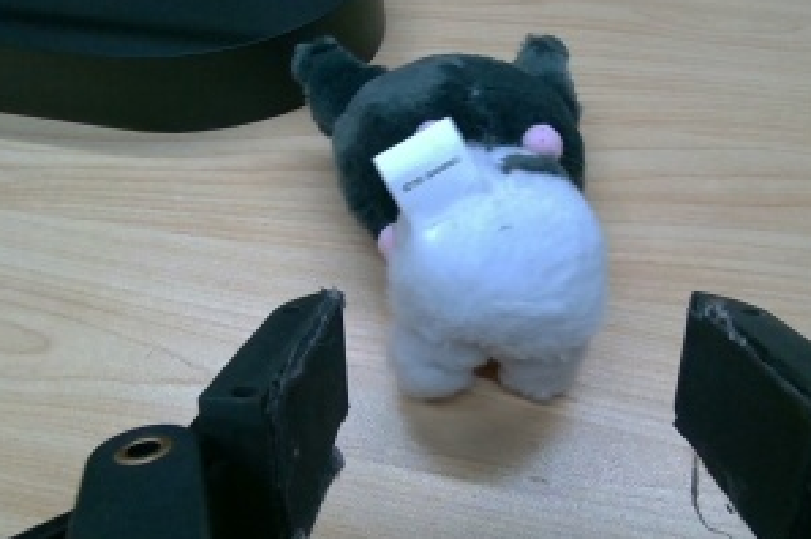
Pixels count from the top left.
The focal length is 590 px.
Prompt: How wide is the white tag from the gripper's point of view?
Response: 1.7 cm.

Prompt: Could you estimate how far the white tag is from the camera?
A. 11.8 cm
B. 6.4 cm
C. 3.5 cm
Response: A. 11.8 cm

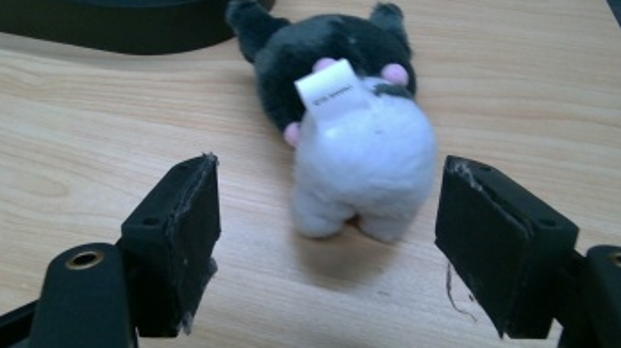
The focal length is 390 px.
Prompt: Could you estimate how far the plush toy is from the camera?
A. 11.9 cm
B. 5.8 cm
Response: A. 11.9 cm

